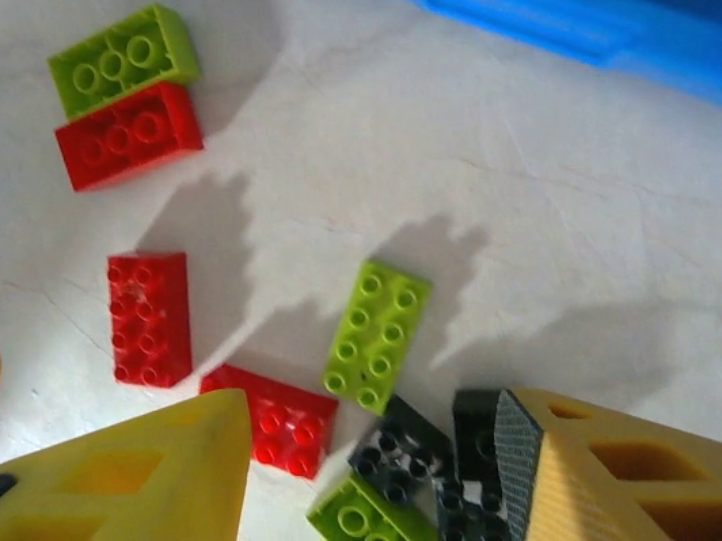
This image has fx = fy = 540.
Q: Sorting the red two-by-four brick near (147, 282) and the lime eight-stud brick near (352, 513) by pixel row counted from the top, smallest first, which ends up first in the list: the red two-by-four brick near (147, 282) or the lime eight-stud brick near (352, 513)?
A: The red two-by-four brick
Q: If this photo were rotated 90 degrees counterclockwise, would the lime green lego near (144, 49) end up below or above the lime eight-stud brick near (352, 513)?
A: Below
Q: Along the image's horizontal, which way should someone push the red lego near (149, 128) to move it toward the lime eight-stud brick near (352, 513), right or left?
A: Right
